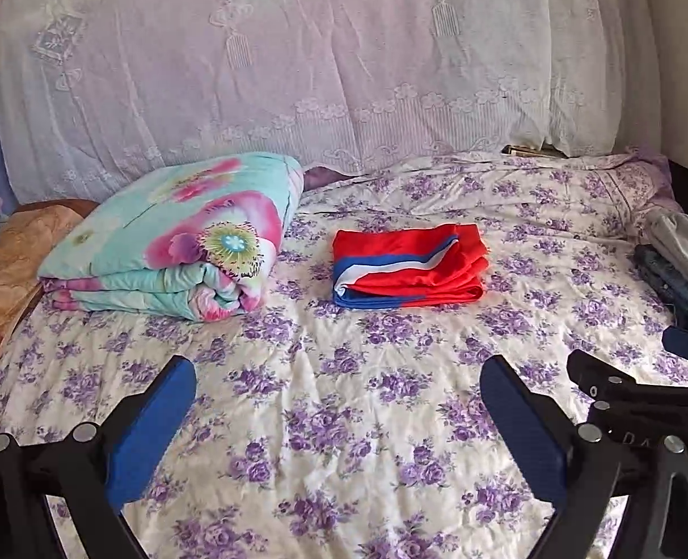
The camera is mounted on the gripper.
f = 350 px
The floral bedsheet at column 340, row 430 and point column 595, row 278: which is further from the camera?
point column 595, row 278
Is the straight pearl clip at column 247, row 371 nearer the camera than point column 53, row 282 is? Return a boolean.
No straight pearl clip in view, so I can't say.
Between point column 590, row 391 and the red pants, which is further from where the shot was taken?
the red pants
